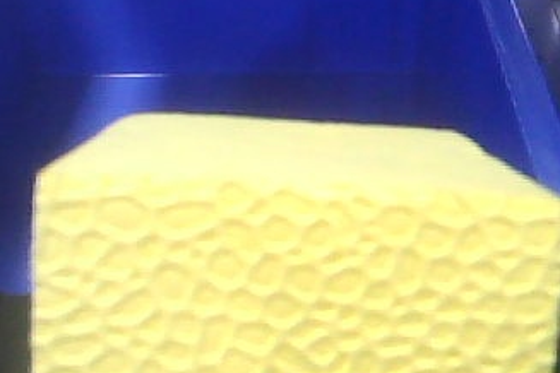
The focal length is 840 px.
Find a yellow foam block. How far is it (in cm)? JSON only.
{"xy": [297, 317], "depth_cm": 8.3}
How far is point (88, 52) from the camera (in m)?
0.678
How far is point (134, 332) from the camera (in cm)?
8.2
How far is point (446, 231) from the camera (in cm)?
8.2
